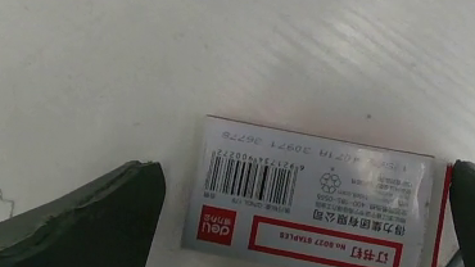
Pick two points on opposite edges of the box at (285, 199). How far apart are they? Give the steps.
Actual span ≈ 7.3 cm
Edge pixels: (196, 183), (441, 228)
Apparent span = √((441 - 196)² + (228 - 183)²) = 249 px
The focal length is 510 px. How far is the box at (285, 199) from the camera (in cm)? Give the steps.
Distance = focal length × actual span / apparent span = 510 × 7.3 / 249 = 15.0 cm
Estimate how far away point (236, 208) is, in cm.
14.3
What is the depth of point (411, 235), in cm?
14.1
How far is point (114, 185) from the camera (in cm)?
12.0
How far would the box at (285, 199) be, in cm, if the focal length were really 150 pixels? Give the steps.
Distance = focal length × actual span / apparent span = 150 × 7.3 / 249 = 4.4 cm
